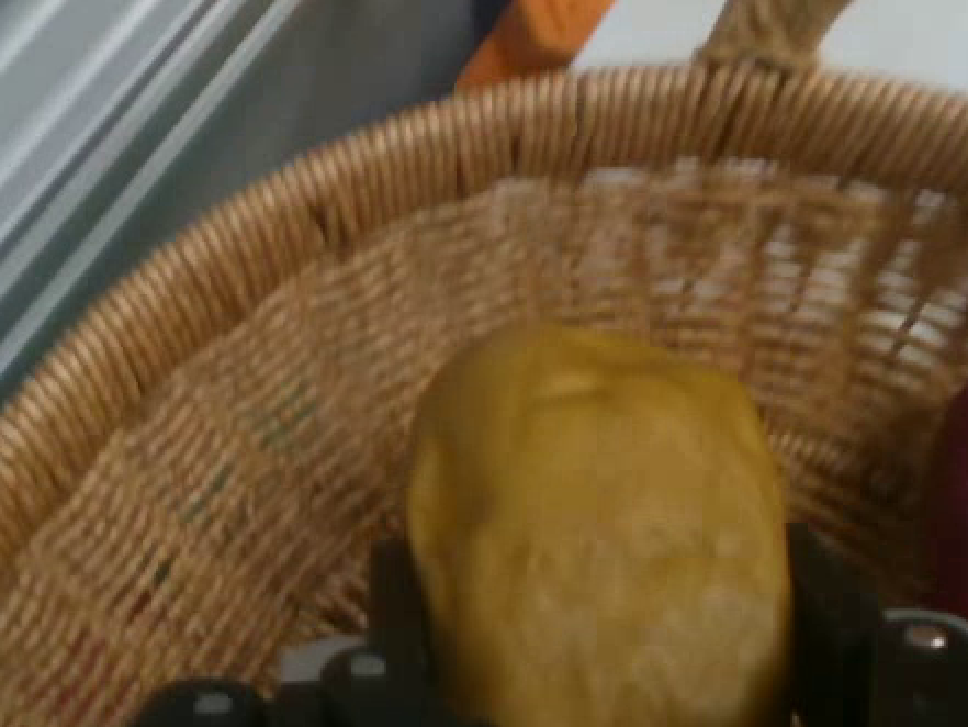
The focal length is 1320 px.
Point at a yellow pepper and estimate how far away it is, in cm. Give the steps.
Pixel: (598, 504)
Endpoints: (418, 567), (786, 567)
Size in the image = 786 - 418 = 368 px
Actual size: about 4.4 cm
Depth = focal length * actual size / size in the image = 1320 * 4.4 / 368 = 15.8 cm
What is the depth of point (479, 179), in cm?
30.1
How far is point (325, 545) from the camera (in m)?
0.290
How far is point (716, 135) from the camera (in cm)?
28.5
